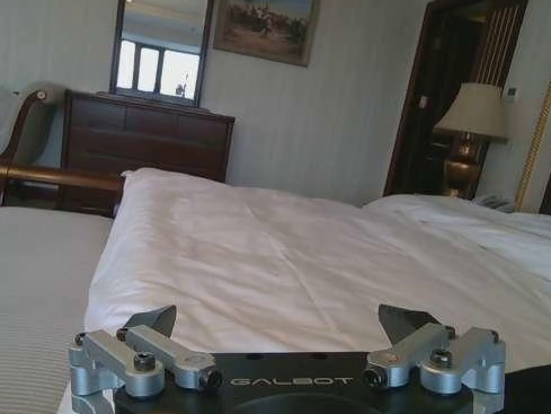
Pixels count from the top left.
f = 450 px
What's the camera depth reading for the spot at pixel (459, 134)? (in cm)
276 cm.
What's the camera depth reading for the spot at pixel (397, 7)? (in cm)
381 cm.
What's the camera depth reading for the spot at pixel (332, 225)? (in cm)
131 cm.
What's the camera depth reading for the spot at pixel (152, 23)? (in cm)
330 cm.
